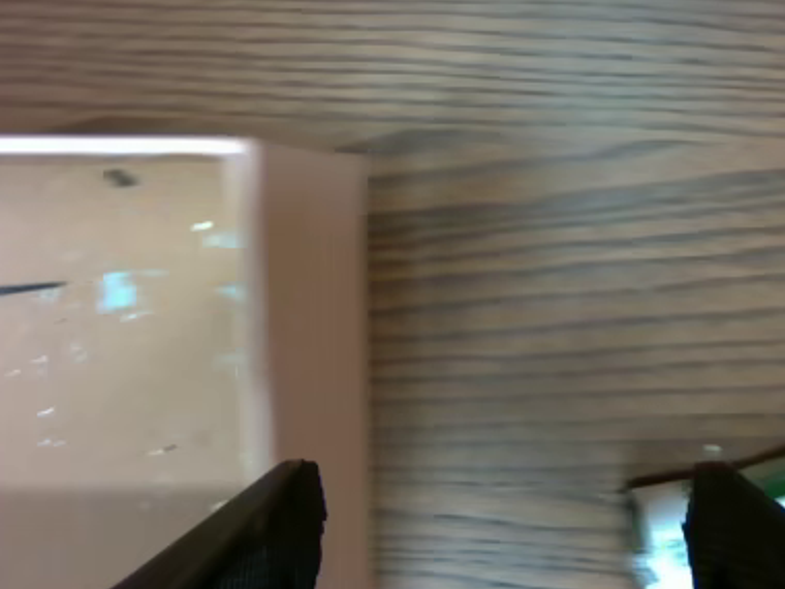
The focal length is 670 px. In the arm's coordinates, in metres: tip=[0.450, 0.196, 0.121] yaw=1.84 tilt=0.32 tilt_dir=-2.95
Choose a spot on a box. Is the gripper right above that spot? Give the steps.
Box: at (162, 377)
Spot straight below the gripper: (485, 315)
Offset right in the image ≈ -0.110 m
Offset up in the image ≈ -0.023 m
Image right, in the arm's axes = (cos(yaw), sin(yaw)) = (cos(1.84), sin(1.84)) = (-0.266, 0.964)
Image up, in the arm's axes = (-sin(yaw), cos(yaw)) = (-0.964, -0.266)
Move = offset right * image right + offset up * image up = -0.110 * (-0.266, 0.964) + (-0.023) * (-0.964, -0.266) = (0.051, -0.100) m
New position = tip + move = (0.450, 0.196) + (0.051, -0.100) = (0.501, 0.096) m
Distance to move = sqrt(0.051^2 + (-0.100)^2) = 0.112 m
Lined up (within 0.02 m)? 0.112 >= 0.02, so no
